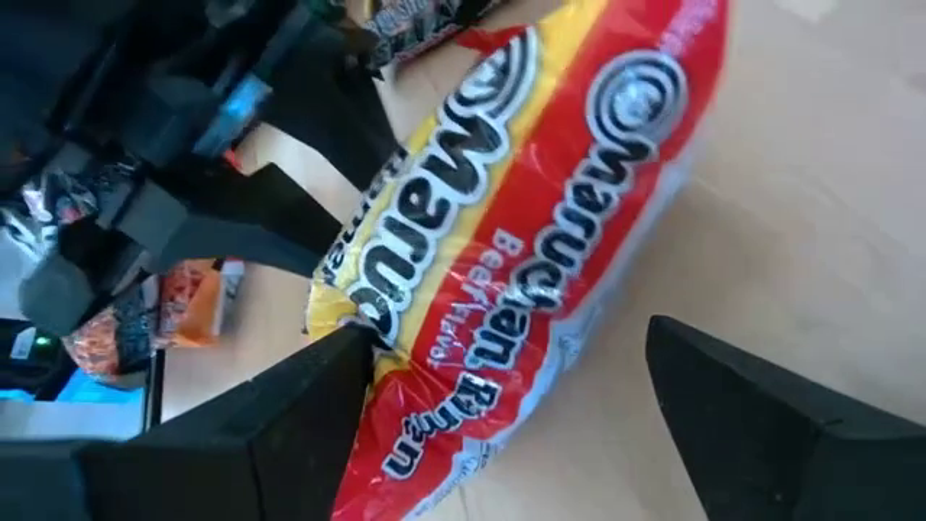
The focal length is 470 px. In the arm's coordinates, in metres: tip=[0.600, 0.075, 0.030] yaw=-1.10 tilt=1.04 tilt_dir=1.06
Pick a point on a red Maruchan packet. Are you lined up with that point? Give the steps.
Red Maruchan packet: pixel (478, 261)
Spot straight below the gripper: (509, 342)
Error right in the image ≈ 0.012 m (measured in the arm's xy plane; from this camera angle, the point appears left of the landing spot)
Error up in the image ≈ 0.008 m
Image right, in the arm's axes = (cos(yaw), sin(yaw)) = (cos(-1.10), sin(-1.10)) = (0.454, -0.891)
Image up, in the arm's axes = (-sin(yaw), cos(yaw)) = (0.891, 0.454)
Move = error right * image right + error up * image up = 0.012 * (0.454, -0.891) + 0.008 * (0.891, 0.454) = (0.013, -0.007) m
Goal = tip + move = (0.600, 0.075) + (0.013, -0.007) = (0.613, 0.068) m
Length of the move = sqrt(0.013^2 + (-0.007)^2) = 0.015 m
Lined up (within 0.02 m)? 0.015 < 0.02, so yes
